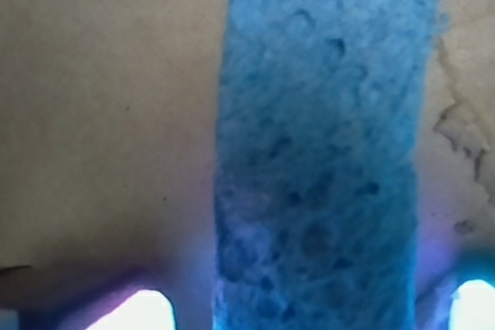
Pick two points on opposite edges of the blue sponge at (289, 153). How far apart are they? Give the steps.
True span: about 3.3 cm
Endpoints: (216, 149), (412, 161)
Span in the image = sqrt((412 - 216)^2 + (161 - 149)^2) = 196 px
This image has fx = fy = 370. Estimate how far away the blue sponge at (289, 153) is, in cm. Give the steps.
Distance = focal length * true span / span in the image = 370 * 3.3 / 196 = 6.2 cm
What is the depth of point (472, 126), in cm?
6.1
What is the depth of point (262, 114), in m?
0.06
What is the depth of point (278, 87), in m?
0.06
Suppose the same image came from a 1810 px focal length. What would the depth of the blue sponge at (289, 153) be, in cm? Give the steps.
Distance = focal length * true span / span in the image = 1810 * 3.3 / 196 = 30.5 cm
